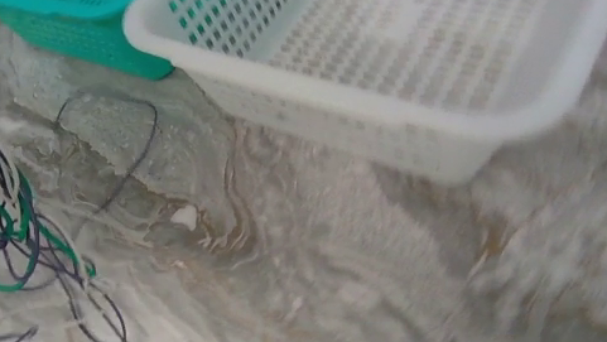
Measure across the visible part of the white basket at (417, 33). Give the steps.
Physical size ≈ 25.0 cm
Edge pixels: (130, 39), (603, 39)
Size in the image = 603 - 130 = 473 px
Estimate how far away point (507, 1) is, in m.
0.378
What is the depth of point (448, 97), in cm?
34.3
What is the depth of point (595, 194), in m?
0.288
